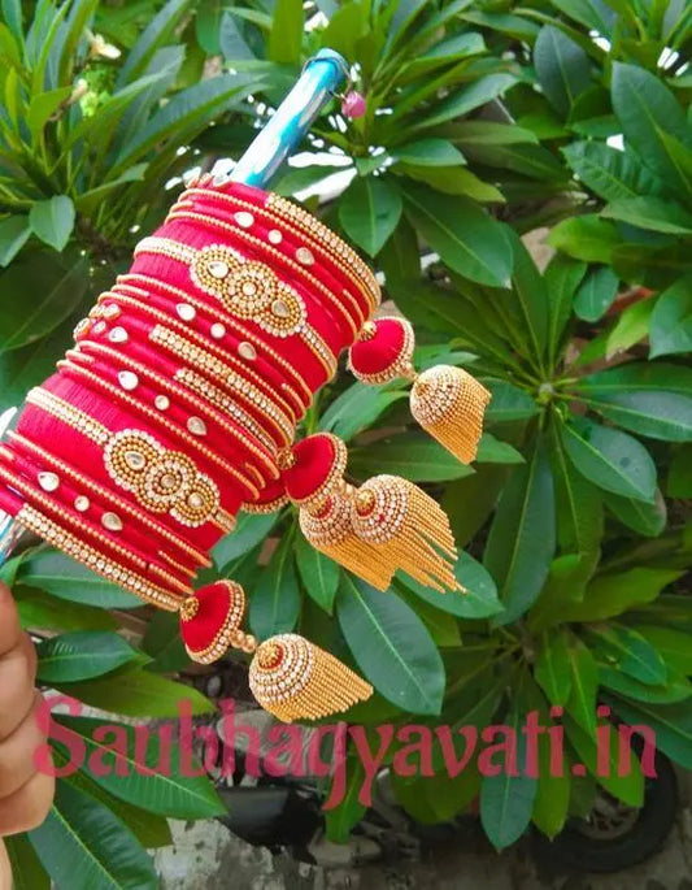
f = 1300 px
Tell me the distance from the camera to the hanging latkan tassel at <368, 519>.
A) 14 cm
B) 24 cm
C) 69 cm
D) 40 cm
D
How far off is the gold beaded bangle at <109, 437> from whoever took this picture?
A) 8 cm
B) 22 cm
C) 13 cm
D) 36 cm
D
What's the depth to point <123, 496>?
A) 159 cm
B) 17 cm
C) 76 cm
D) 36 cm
D
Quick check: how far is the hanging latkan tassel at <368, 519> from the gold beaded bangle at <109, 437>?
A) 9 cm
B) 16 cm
A
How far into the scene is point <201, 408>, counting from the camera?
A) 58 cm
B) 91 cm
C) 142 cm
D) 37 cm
D
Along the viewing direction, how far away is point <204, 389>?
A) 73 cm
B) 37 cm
B
